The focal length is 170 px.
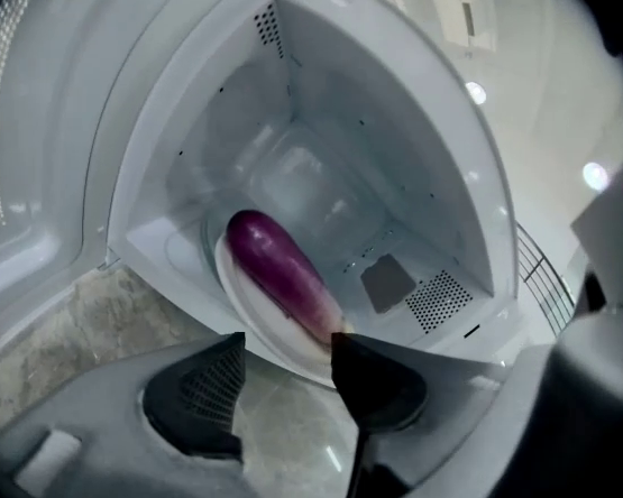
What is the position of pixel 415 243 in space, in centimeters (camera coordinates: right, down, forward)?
(16.9, -0.9, 25.4)

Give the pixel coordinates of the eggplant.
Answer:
(275, 266)

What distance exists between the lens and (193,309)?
10.6 centimetres

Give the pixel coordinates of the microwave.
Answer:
(219,138)

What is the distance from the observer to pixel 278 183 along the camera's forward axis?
1.067 ft

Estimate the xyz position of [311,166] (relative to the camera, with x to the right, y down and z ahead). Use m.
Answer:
(0.002, -0.162, 0.315)

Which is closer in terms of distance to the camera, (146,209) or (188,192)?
(146,209)

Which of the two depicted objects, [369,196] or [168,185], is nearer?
[168,185]

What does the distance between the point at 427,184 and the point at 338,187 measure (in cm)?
19.0

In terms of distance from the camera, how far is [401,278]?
0.771 feet

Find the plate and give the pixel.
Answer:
[245, 306]

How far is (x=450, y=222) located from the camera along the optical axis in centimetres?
16.7

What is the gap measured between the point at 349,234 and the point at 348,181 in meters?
0.113

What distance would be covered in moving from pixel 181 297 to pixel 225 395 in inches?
3.08

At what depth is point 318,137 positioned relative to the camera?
0.277m

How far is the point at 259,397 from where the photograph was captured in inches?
4.55

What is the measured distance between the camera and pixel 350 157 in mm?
266

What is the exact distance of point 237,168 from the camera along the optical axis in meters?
0.258

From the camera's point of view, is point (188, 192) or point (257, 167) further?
point (257, 167)
